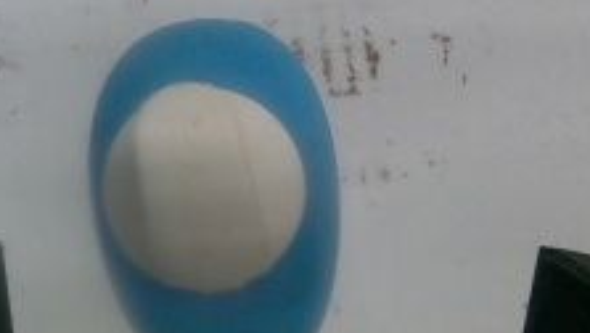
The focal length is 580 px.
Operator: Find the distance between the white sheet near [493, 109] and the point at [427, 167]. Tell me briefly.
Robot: roughly 40 mm
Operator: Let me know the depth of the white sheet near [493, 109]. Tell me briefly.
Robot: 291 mm from the camera.
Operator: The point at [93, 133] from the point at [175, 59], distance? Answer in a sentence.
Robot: It comes to 53 mm.
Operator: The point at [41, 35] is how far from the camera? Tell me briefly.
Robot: Roughly 269 mm from the viewpoint.
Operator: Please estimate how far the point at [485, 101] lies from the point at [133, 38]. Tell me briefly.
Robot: roughly 169 mm
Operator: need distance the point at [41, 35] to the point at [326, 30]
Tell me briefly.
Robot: About 136 mm.
